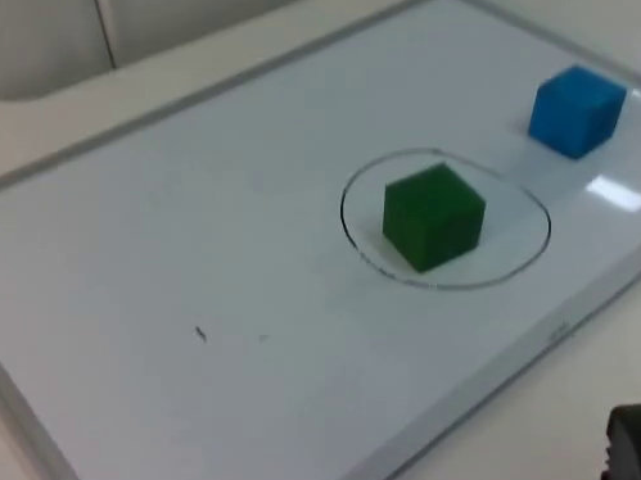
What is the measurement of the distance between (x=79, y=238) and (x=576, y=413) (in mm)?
364

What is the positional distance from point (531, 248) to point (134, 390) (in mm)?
288

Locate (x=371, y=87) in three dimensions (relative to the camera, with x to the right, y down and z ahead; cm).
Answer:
(4.7, -13.9, 71.7)

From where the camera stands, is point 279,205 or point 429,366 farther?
point 279,205

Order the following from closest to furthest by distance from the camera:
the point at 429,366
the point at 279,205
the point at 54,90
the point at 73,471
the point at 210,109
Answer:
the point at 73,471 → the point at 429,366 → the point at 279,205 → the point at 210,109 → the point at 54,90

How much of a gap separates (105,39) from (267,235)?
0.326 metres

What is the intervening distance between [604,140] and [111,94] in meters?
0.434

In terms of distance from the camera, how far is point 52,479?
1.453 ft

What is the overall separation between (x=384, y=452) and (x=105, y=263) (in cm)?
24.5

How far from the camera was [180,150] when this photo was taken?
656mm

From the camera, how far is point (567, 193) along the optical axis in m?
0.605

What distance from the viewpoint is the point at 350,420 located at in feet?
1.518

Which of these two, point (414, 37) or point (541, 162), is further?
point (414, 37)

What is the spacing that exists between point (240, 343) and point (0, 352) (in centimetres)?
15.1

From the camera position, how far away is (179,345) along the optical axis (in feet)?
1.666

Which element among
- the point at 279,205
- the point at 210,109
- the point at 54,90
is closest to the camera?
the point at 279,205

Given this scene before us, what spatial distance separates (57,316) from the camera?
530 mm

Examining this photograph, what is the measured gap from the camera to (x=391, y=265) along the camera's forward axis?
1.813 feet

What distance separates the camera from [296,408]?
1.541 ft

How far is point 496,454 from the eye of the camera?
0.446 metres

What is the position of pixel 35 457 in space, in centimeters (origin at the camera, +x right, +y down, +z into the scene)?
(-16.0, 12.3, 45.4)

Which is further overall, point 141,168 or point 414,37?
point 414,37

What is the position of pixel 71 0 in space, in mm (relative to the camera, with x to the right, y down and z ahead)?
(-227, -219, 737)
